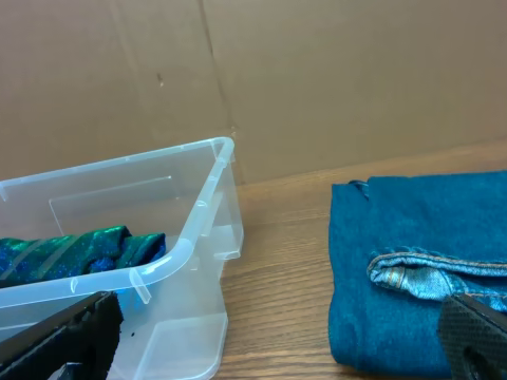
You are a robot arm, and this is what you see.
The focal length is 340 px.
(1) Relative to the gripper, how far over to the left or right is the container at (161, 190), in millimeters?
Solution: 167 mm left.
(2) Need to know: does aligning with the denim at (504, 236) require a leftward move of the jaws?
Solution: Nope.
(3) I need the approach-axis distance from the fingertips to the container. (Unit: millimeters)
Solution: Approx. 360 mm.
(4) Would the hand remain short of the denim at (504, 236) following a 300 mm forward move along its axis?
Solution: Nope.
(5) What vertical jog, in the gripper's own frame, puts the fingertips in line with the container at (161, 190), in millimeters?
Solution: 129 mm down.
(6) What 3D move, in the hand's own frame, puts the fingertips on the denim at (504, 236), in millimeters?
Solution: 203 mm right; 97 mm down; 192 mm forward.
